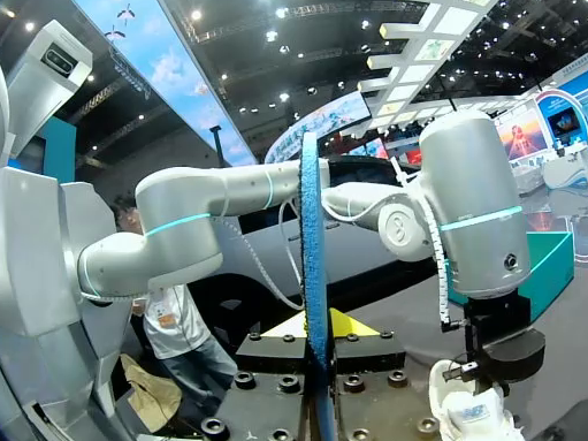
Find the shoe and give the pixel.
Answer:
(472, 417)

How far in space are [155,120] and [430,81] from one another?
8.290 metres

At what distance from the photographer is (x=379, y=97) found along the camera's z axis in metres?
6.442

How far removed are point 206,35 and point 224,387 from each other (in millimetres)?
5593

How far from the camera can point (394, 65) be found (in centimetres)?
526.1

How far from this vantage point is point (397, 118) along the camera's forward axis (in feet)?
22.745

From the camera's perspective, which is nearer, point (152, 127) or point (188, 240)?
point (188, 240)

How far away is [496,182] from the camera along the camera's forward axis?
161 mm

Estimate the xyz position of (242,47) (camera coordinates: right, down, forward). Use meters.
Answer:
(-1.233, -3.728, 4.269)

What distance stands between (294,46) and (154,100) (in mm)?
3513

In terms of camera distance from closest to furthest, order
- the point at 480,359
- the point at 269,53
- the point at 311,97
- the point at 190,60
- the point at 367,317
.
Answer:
the point at 480,359, the point at 367,317, the point at 190,60, the point at 269,53, the point at 311,97

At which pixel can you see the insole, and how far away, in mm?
(313,303), 83 mm

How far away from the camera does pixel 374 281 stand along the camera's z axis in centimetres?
258.7

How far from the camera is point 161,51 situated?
144.34 inches

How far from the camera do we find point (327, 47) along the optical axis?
471.8 cm

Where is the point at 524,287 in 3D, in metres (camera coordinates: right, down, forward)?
(0.484, 0.144, 0.330)

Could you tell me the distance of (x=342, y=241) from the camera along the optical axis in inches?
103.62

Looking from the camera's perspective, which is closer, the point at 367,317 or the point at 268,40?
the point at 367,317

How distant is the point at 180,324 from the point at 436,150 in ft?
4.479
